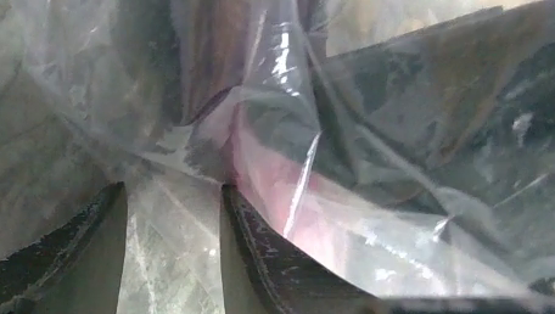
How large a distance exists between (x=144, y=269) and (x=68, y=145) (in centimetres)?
5.1

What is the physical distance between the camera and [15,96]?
0.118 metres

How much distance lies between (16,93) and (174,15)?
5.3cm

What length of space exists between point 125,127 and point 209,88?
0.098 ft

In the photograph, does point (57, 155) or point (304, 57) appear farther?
point (304, 57)

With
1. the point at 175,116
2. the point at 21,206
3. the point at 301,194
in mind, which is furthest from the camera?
the point at 301,194

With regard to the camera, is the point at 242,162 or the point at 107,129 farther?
the point at 242,162

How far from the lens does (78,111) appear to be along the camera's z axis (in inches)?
5.20

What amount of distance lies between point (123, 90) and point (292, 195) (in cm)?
6.9

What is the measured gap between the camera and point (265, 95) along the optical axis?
16.6 cm

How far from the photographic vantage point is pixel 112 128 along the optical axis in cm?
14.2

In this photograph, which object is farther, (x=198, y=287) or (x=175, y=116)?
(x=198, y=287)

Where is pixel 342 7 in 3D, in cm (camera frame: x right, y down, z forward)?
(2.1, -5.1, 18.2)

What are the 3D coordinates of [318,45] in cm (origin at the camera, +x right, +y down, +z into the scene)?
(1.3, -3.7, 17.7)

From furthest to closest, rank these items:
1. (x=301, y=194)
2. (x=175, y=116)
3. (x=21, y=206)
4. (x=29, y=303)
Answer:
(x=301, y=194) → (x=175, y=116) → (x=21, y=206) → (x=29, y=303)

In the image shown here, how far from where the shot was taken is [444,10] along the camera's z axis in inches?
8.02

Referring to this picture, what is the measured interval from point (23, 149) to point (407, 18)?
14.1 centimetres

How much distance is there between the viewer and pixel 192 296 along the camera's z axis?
183 mm

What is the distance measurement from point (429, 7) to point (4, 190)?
0.159 meters

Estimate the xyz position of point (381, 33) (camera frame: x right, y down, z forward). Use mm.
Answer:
(36, -44, 192)

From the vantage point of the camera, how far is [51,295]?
7.0 cm

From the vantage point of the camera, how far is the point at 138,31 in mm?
141

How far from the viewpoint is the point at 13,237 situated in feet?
0.412
